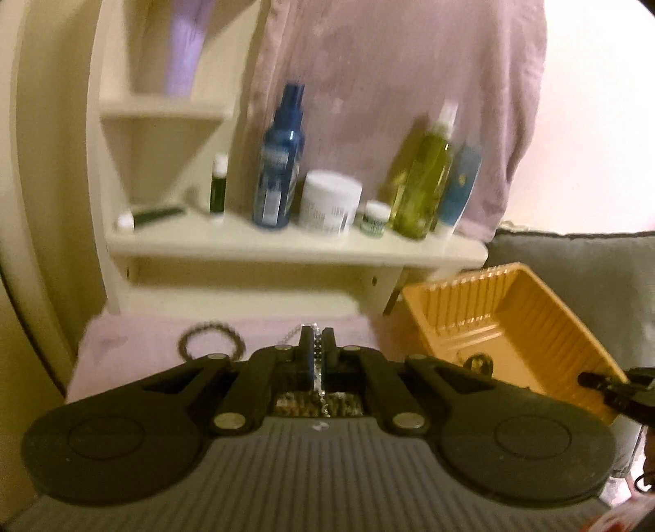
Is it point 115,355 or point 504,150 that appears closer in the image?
point 115,355

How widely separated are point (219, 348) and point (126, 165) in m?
0.220

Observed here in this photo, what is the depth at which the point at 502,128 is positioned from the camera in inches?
14.06

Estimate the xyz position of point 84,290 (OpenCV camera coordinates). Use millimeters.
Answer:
(-362, 45, 367)

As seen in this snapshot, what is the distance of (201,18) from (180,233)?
207 mm

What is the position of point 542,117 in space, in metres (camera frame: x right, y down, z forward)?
(0.421, -0.274, 0.421)

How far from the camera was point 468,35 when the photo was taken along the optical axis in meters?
0.275

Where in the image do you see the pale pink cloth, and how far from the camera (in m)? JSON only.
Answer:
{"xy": [123, 348], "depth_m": 0.250}

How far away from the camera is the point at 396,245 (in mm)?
358

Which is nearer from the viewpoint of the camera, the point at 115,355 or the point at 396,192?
the point at 115,355

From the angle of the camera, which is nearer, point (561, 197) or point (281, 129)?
point (281, 129)

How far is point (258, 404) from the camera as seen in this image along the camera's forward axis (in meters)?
0.066

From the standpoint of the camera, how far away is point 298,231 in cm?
33.2

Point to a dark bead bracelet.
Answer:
[211, 342]

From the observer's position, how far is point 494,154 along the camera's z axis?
0.381m

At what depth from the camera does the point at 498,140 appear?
1.205ft

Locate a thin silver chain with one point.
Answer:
[316,355]

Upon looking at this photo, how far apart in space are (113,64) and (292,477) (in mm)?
295

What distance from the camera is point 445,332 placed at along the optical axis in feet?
1.232

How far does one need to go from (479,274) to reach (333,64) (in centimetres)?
31.5
